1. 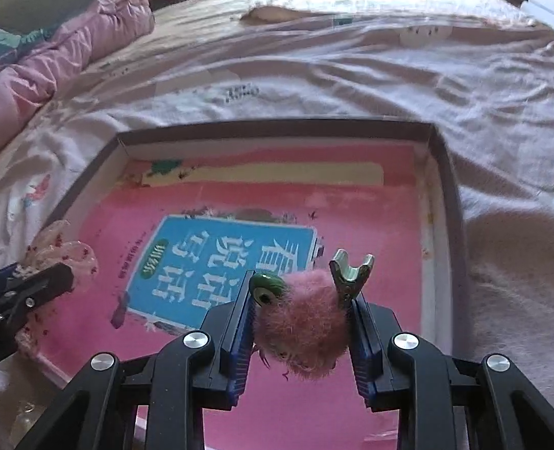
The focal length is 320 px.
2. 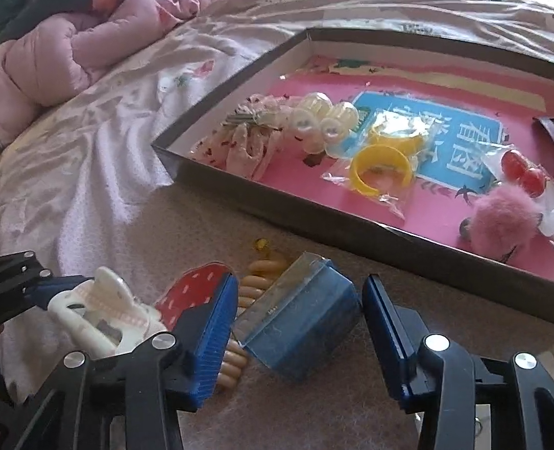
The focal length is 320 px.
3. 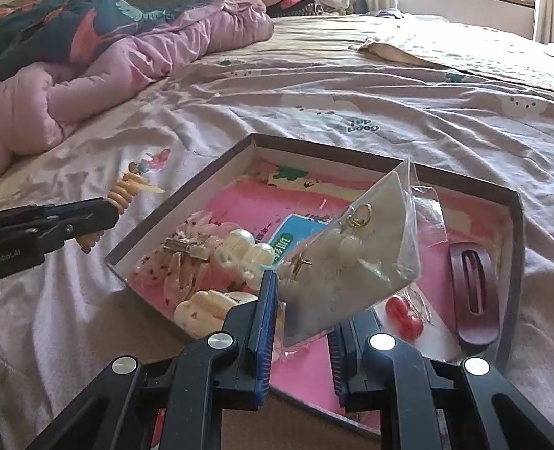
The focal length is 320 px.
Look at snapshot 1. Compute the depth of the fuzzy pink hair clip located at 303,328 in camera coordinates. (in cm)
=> 9.5 cm or so.
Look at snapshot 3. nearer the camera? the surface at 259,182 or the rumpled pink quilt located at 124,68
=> The surface at 259,182 is nearer.
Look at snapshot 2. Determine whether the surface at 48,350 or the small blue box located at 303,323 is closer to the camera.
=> The small blue box located at 303,323 is in front.
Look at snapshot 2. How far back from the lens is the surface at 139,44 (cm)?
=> Looks like 68.9 cm.
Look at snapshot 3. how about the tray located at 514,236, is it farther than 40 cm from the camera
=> nope
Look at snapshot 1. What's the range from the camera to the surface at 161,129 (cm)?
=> 27.5 cm or so.
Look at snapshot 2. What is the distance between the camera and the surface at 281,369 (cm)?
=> 10.1 cm, roughly.
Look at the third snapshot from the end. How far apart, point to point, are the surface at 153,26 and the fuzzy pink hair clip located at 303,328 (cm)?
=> approx 125.4 cm
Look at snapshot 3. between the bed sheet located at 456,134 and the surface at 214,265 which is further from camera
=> The bed sheet located at 456,134 is farther.
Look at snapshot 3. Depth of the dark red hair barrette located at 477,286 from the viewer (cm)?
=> 18.1 cm or so.
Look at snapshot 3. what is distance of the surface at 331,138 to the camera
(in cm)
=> 40.7 cm or so.
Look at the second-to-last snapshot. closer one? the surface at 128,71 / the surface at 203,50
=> The surface at 203,50 is nearer.
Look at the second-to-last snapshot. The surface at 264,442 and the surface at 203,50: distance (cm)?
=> Close to 49.9 cm.
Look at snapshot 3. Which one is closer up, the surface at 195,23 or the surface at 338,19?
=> It looks like the surface at 195,23 is nearer.
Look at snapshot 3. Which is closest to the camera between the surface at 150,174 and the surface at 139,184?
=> Pretty sure it's the surface at 139,184.
